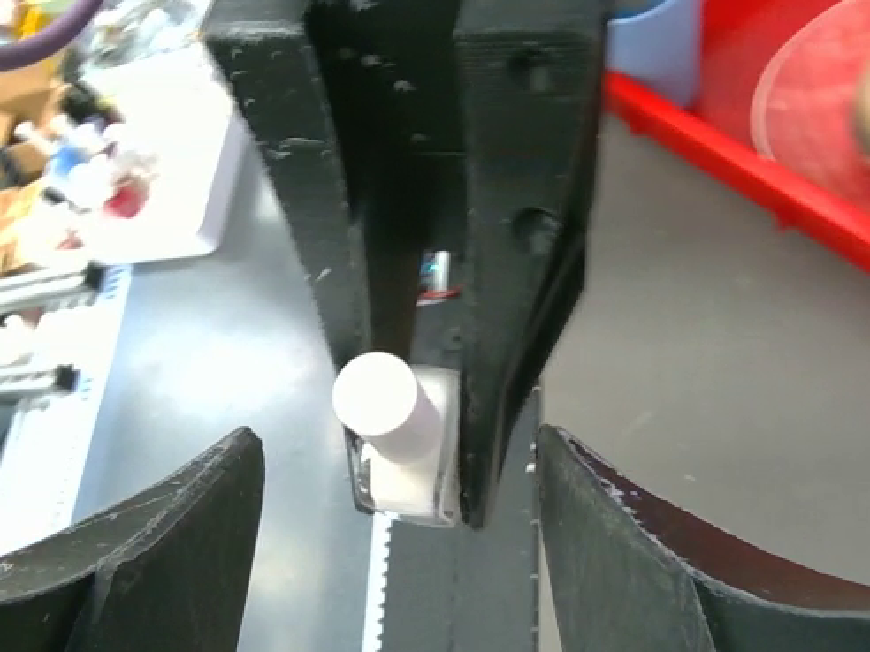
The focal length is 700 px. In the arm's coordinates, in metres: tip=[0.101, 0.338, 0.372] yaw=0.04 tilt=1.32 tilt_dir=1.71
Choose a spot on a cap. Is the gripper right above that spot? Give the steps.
Cap: at (377, 400)
Going straight down, the gripper lands at: (399, 442)
Offset right in the image ~ 0.001 m
Offset up in the image ~ 0.004 m
Image right, in the arm's axes = (cos(yaw), sin(yaw)) = (cos(0.04), sin(0.04)) = (0.999, 0.040)
Image up, in the arm's axes = (-sin(yaw), cos(yaw)) = (-0.040, 0.999)
Move = offset right * image right + offset up * image up = 0.001 * (0.999, 0.040) + 0.004 * (-0.040, 0.999) = (0.001, 0.004) m
Goal = tip + move = (0.101, 0.338) + (0.001, 0.004) = (0.102, 0.342) m
Distance to move = sqrt(0.001**2 + 0.004**2) = 0.004 m
Lined up (within 0.02 m)? 0.004 < 0.02, so yes
